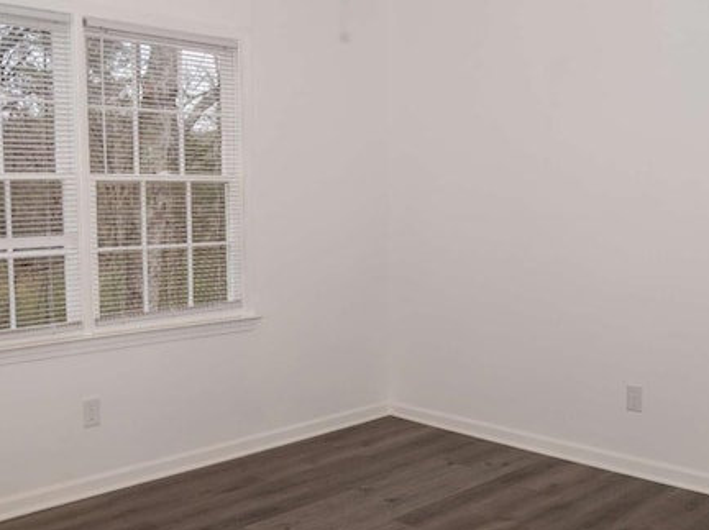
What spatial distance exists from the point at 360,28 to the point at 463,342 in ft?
6.30

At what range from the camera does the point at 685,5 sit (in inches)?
150

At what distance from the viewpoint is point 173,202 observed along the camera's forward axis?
418cm

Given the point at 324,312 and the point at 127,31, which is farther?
the point at 324,312

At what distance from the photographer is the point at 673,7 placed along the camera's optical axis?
3858mm

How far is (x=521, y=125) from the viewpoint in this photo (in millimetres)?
4501

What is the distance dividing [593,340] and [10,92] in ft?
9.69

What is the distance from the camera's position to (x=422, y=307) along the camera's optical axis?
508cm

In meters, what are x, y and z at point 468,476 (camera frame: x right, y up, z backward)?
(0.56, -1.05, -4.15)

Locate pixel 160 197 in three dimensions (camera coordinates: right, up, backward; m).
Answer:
(-0.94, 0.32, -4.13)

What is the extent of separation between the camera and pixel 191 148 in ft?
13.9

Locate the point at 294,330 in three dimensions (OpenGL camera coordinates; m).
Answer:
(-0.33, -0.37, -4.72)

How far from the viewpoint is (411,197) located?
16.7 ft

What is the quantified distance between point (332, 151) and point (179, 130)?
3.23ft

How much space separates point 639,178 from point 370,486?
1970 mm

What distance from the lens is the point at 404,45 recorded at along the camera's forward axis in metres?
5.03

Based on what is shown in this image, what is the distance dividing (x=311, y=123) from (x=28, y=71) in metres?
1.55

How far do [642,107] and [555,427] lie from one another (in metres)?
1.72

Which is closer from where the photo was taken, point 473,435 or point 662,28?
point 662,28

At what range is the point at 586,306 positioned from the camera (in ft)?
14.1
